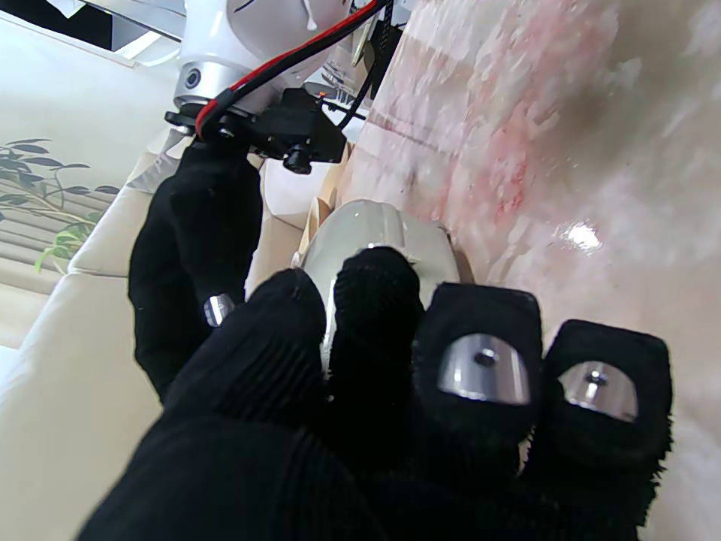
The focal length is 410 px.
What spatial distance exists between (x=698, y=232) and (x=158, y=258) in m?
0.23

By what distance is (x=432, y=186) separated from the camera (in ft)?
1.31

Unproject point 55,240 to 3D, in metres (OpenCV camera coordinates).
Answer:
(-0.510, -0.050, 0.653)

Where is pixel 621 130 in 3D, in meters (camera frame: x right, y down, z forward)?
(0.123, -0.066, 0.201)

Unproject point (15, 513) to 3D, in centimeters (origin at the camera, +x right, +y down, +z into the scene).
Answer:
(-36.1, 25.4, 39.9)

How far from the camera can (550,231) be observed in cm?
22.5

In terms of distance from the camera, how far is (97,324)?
1.870 ft

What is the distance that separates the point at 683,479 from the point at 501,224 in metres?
0.17

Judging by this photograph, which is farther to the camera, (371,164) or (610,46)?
(371,164)

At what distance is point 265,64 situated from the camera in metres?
0.22

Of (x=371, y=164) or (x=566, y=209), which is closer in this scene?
(x=566, y=209)

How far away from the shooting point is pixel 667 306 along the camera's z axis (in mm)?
155

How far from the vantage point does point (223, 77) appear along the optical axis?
22.3cm

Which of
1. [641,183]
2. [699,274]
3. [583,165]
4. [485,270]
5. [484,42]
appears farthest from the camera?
[484,42]

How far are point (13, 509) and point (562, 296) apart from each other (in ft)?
1.82

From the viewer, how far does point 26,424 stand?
0.46 m

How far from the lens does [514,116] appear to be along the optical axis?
29.6cm

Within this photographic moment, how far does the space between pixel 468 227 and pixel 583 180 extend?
0.329 feet

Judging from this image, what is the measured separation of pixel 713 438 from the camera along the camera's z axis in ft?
0.42

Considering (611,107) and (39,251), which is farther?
(39,251)

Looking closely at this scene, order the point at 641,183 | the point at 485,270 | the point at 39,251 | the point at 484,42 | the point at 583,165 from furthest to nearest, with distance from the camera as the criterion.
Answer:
the point at 39,251
the point at 484,42
the point at 485,270
the point at 583,165
the point at 641,183

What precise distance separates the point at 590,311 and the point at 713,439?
0.216ft

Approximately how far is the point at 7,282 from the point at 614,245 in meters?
0.74
